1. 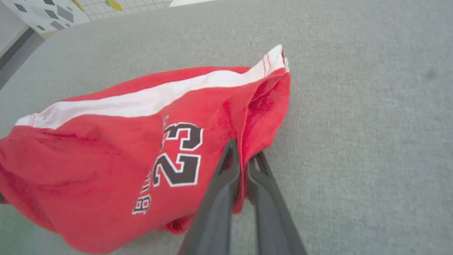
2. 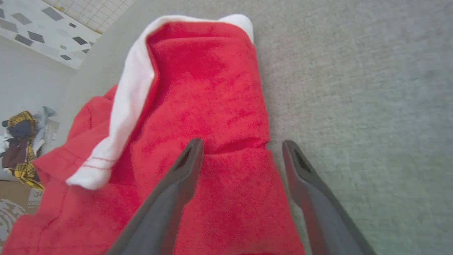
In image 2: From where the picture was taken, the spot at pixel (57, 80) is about 175.0 cm away.
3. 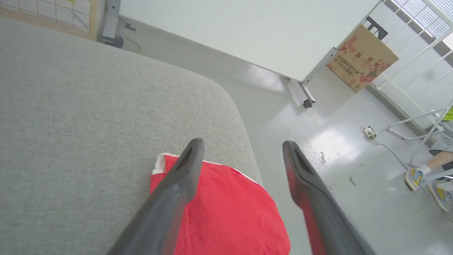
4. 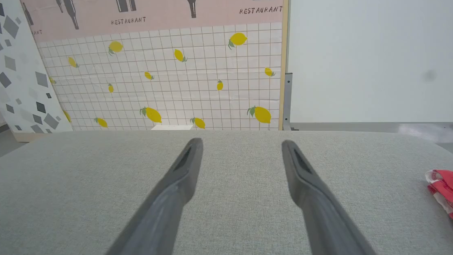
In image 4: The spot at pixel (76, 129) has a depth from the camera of 126.2 cm.
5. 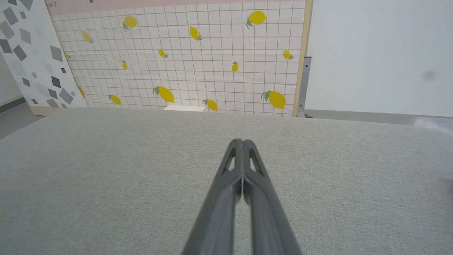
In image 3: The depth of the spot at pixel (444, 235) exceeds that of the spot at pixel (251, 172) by 91.1 cm.
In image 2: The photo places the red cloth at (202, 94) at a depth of 13.3 cm.
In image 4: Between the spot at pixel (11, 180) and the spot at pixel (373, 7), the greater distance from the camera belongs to the spot at pixel (373, 7).
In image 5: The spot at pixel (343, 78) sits 99.8 cm from the camera.
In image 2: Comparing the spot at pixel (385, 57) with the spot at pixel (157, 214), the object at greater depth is the spot at pixel (385, 57).
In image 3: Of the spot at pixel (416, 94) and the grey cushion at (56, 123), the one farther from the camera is the spot at pixel (416, 94).
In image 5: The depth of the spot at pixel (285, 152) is 34.6 cm.
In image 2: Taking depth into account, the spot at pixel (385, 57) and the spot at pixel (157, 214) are 12.8 cm apart.
